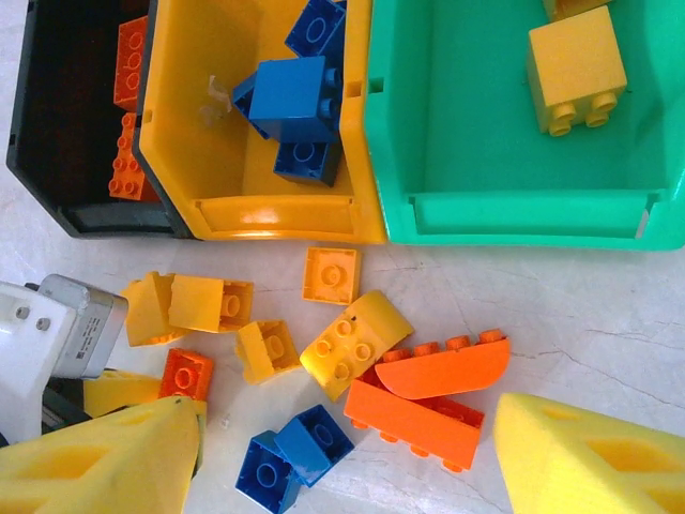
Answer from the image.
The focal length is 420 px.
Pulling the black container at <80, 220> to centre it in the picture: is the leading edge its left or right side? right
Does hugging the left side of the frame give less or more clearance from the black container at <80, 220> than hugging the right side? less
